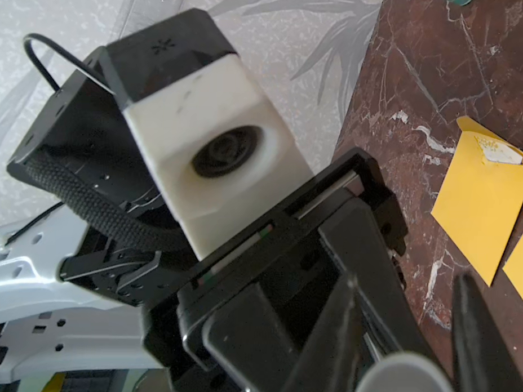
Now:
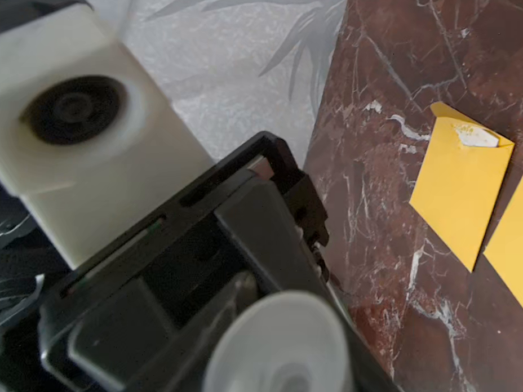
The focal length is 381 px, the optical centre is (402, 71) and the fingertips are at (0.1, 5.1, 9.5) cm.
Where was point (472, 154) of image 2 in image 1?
[496, 170]
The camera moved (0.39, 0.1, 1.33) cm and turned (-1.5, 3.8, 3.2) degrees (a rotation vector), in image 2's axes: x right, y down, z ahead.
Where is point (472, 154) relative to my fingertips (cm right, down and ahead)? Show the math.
In image 1: (496, 170)
Lens distortion: small
With the camera's turn undone = (496, 170) rotated by (1.5, -3.8, -3.2) degrees = (474, 154)
Disparity in x = 474 - 472 = 2 px, too small to triangulate
Estimated depth ~ 34.9 cm
Right of the camera ~ 6.4 cm
Down from the camera ~ 7.1 cm
Offset = (right, down, depth) - fingertips = (6.4, 7.1, 34.9) - (0.1, 5.1, 9.5) = (6.3, 2.0, 25.4) cm
Between the fingers? no
